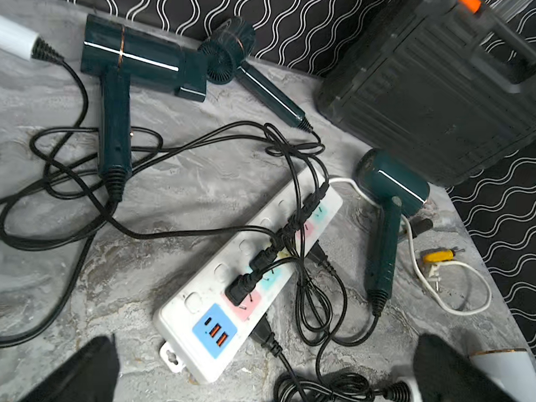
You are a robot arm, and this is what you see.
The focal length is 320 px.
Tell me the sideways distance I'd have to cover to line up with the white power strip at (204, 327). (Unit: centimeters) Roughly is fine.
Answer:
6 centimeters to the left
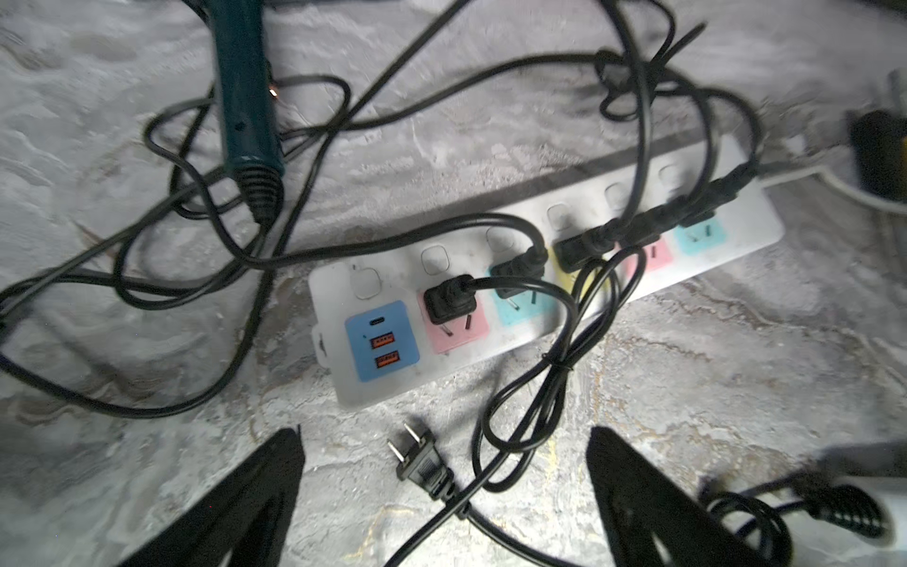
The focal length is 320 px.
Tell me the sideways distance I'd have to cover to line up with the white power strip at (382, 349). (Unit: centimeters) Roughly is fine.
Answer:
4 centimeters to the left
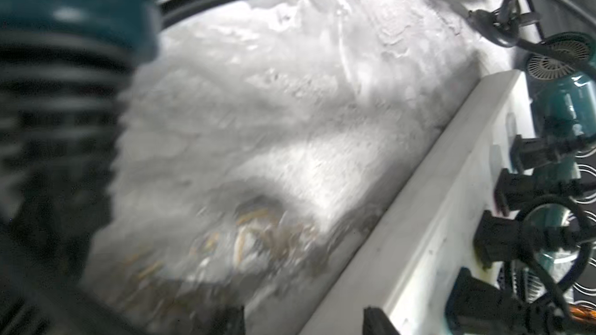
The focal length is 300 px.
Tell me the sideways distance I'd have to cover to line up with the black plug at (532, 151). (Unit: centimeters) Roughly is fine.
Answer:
16 centimeters to the right
